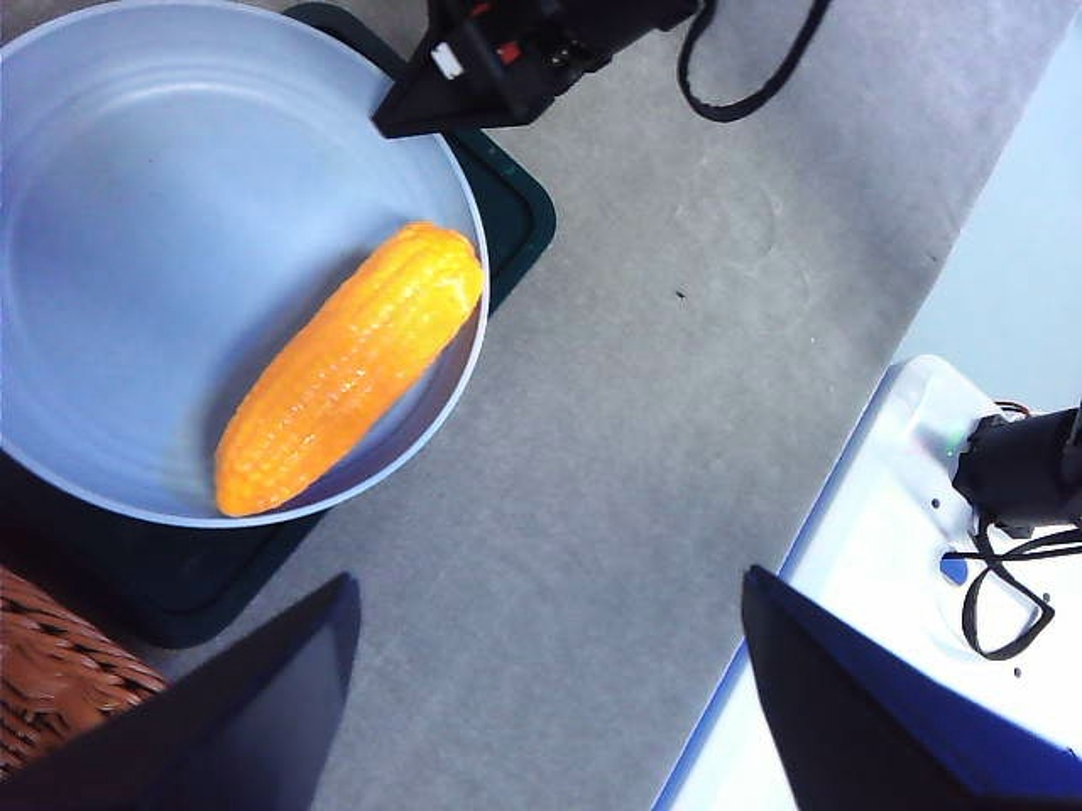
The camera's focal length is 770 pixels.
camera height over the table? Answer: 35.2 centimetres
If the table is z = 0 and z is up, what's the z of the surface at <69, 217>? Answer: 1.8 centimetres
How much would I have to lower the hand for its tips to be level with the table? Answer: 23.3 centimetres
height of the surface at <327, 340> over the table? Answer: 5.6 centimetres
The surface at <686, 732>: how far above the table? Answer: 0.0 centimetres
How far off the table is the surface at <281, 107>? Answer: 1.7 centimetres
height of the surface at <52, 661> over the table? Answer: 5.0 centimetres
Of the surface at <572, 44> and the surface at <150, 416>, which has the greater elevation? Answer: the surface at <572, 44>
